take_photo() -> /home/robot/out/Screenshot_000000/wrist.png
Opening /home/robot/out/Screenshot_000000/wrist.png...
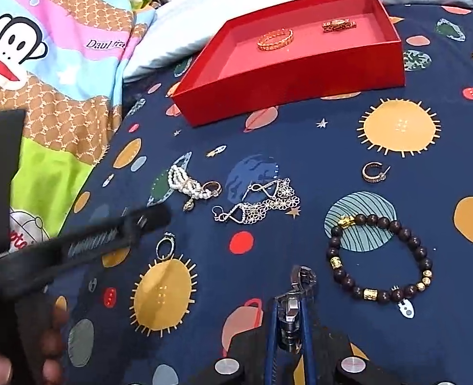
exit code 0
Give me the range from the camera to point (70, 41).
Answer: Point (70, 41) sits about 61.3 cm away.
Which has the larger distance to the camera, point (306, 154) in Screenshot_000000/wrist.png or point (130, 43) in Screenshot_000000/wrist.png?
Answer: My answer is point (130, 43) in Screenshot_000000/wrist.png.
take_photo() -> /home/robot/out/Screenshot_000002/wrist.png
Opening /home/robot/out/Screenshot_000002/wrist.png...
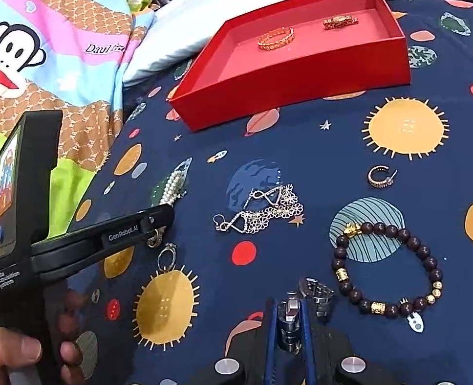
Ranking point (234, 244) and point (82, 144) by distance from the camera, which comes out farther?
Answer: Looks like point (82, 144).
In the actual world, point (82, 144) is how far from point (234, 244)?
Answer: Just about 43.8 cm.
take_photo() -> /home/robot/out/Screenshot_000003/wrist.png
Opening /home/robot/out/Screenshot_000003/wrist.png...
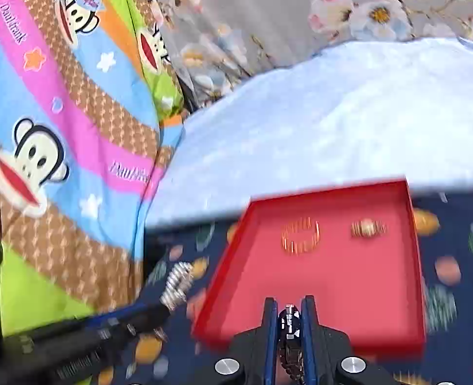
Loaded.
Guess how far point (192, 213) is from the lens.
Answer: About 55.8 cm.
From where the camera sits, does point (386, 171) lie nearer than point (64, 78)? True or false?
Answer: True
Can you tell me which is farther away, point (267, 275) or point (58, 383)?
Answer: The farther one is point (267, 275).
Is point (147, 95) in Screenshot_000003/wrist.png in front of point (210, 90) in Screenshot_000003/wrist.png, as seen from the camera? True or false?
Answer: True
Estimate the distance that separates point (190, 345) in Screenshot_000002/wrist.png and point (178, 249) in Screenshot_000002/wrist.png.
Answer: Roughly 8.4 cm in a straight line.
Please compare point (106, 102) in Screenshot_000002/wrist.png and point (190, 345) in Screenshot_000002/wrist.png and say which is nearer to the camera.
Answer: Point (190, 345) in Screenshot_000002/wrist.png is nearer the lens.
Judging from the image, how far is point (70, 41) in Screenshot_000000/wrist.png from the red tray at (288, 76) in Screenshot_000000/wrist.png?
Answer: It comes to 64.8 cm.
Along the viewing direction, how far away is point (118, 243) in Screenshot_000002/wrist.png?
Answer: Roughly 17.5 cm.
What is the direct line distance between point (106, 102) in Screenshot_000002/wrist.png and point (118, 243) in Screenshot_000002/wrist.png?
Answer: Estimated: 46.2 cm.
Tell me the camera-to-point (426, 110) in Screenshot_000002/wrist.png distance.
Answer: Looks like 20.8 cm.
